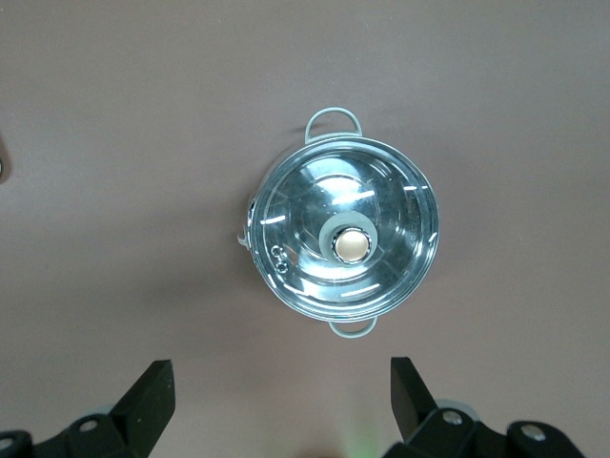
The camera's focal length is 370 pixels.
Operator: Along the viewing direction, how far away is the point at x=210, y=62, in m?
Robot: 0.537 m
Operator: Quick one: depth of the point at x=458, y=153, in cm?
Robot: 57.9 cm
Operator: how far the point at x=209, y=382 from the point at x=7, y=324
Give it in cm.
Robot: 34.9 cm
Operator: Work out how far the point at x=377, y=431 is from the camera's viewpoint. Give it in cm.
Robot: 68.6 cm
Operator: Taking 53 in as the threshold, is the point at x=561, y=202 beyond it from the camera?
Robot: No
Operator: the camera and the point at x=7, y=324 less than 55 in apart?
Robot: Yes
